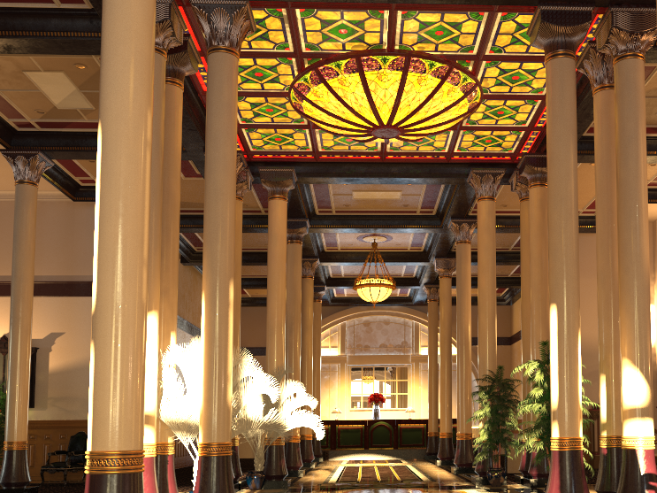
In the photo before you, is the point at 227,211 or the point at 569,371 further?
the point at 227,211

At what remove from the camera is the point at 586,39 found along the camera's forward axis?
1050cm

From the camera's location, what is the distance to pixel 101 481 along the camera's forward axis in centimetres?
495

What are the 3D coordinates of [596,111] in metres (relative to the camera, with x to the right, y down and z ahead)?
(3.43, -1.74, 9.99)

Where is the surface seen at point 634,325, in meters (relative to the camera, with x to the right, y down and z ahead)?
(3.48, 0.87, 8.40)

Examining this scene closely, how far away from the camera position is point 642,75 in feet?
29.9

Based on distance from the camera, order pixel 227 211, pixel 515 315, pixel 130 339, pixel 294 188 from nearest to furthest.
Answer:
pixel 130 339, pixel 227 211, pixel 294 188, pixel 515 315

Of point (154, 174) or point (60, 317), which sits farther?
point (60, 317)

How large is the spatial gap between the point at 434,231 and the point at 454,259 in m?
3.00

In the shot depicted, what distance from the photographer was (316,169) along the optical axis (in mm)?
15313

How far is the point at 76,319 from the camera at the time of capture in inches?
681

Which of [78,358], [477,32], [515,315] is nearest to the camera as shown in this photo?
[477,32]

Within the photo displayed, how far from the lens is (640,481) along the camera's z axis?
7937 millimetres

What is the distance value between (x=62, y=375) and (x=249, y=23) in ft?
33.8

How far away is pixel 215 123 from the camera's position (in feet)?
30.1

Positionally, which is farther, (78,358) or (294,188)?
(78,358)

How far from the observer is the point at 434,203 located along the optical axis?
1789cm

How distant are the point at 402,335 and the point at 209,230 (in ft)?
72.6

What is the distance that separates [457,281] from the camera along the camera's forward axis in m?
17.8

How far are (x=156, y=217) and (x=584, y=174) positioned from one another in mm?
9925

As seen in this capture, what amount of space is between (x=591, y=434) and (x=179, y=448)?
11.5 metres

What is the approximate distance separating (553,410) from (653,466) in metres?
1.30

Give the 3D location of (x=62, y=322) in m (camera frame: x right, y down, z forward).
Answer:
(-5.70, 1.69, 17.30)
